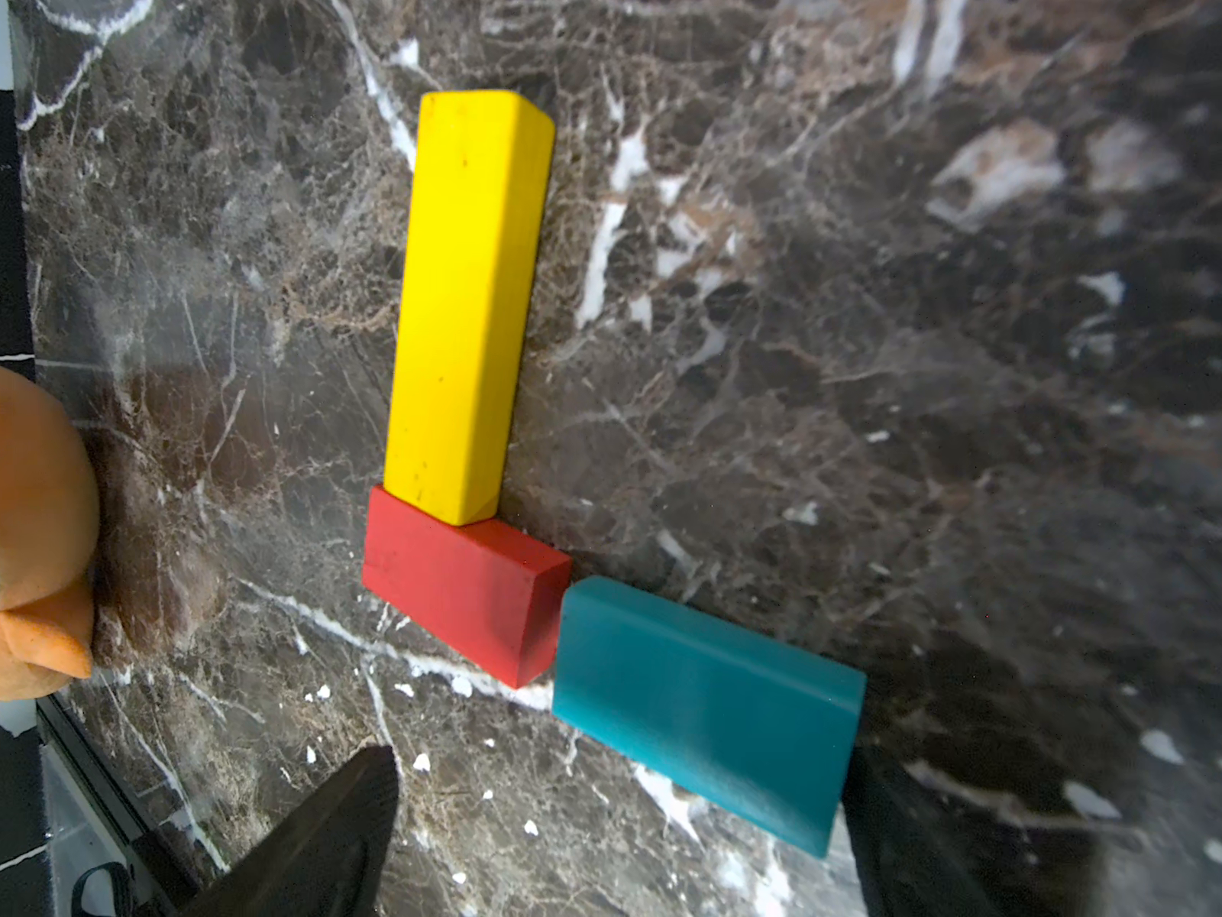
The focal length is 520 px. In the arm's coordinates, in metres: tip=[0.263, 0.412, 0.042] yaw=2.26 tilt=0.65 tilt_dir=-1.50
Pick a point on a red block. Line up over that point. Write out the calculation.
Red block: at (463, 581)
Going straight down, the gripper lands at: (642, 739)
Error right in the picture ≈ -0.051 m
Error up in the picture ≈ 0.021 m
Picture right, in the arm's axes = (cos(yaw), sin(yaw)) = (cos(2.26), sin(2.26)) = (-0.636, 0.772)
Picture up, in the arm's axes = (-sin(yaw), cos(yaw)) = (-0.772, -0.636)
Move = error right × picture right + error up × picture up = -0.051 × (-0.636, 0.772) + 0.021 × (-0.772, -0.636) = (0.016, -0.053) m
Target = tip + move = (0.263, 0.412) + (0.016, -0.053) = (0.279, 0.359) m
Distance to move = √(0.016² + (-0.053)²) = 0.055 m
Lined up before moving (within 0.02 m)? 0.055 ≥ 0.02, so no
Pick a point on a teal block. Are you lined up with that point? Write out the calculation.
Teal block: at (709, 708)
Going straight down, the gripper lands at: (642, 739)
Error right in the picture ≈ 0.013 m
Error up in the picture ≈ 0.010 m
Picture right, in the arm's axes = (cos(yaw), sin(yaw)) = (cos(2.26), sin(2.26)) = (-0.636, 0.772)
Picture up, in the arm's axes = (-sin(yaw), cos(yaw)) = (-0.772, -0.636)
Move = error right × picture right + error up × picture up = 0.013 × (-0.636, 0.772) + 0.010 × (-0.772, -0.636) = (-0.016, 0.004) m
Target = tip + move = (0.263, 0.412) + (-0.016, 0.004) = (0.247, 0.416) m
Distance to move = √((-0.016)² + 0.004²) = 0.016 m
Lined up (within 0.02 m)? 0.016 < 0.02, so yes
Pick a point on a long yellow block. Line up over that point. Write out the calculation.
Long yellow block: at (467, 303)
Going straight down, the gripper lands at: (642, 739)
Error right in the picture ≈ -0.046 m
Error up in the picture ≈ 0.082 m
Picture right, in the arm's axes = (cos(yaw), sin(yaw)) = (cos(2.26), sin(2.26)) = (-0.636, 0.772)
Picture up, in the arm's axes = (-sin(yaw), cos(yaw)) = (-0.772, -0.636)
Move = error right × picture right + error up × picture up = -0.046 × (-0.636, 0.772) + 0.082 × (-0.772, -0.636) = (-0.034, -0.088) m
Target = tip + move = (0.263, 0.412) + (-0.034, -0.088) = (0.229, 0.324) m
Distance to move = √((-0.034)² + (-0.088)²) = 0.094 m
Lined up before moving (within 0.02 m)? 0.094 ≥ 0.02, so no
